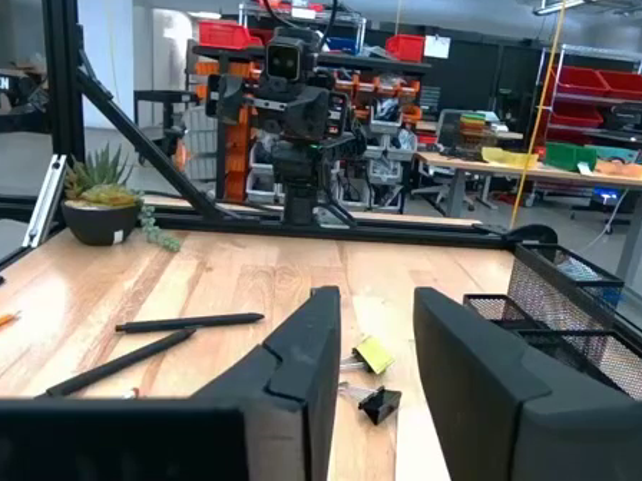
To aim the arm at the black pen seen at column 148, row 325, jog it 18.9 cm to the left and 19.4 cm down.
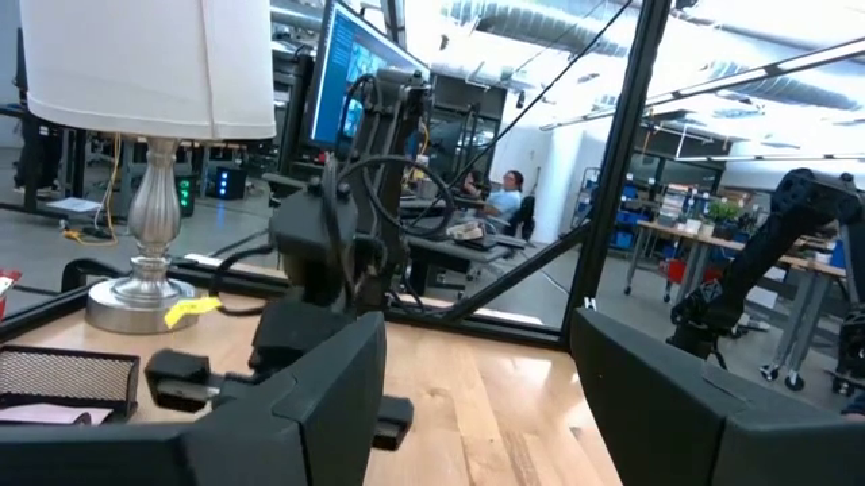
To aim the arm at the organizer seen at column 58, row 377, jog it 33.0 cm to the left and 17.3 cm down.
